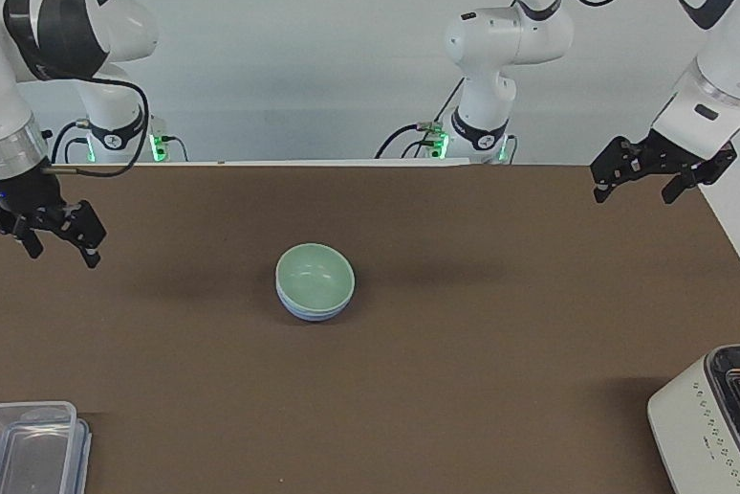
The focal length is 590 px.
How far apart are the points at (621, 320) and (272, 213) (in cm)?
67.0
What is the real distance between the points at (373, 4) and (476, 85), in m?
0.564
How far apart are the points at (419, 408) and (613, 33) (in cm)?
142.0
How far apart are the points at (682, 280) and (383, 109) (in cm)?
108.7
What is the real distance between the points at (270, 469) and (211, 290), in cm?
34.0
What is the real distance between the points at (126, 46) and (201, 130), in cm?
84.6
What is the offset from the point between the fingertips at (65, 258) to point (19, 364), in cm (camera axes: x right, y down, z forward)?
-14.2, 16.8, 16.5
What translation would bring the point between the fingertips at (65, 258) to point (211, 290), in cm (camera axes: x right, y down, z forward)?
16.1, 4.8, 25.6
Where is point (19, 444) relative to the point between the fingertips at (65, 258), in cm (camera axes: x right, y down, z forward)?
-10.5, 27.8, 8.7
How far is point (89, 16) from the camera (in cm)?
63.2
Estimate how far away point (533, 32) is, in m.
1.108
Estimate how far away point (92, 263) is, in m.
0.780
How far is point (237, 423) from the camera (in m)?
0.916
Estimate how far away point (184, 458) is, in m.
0.882
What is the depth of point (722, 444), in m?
0.763
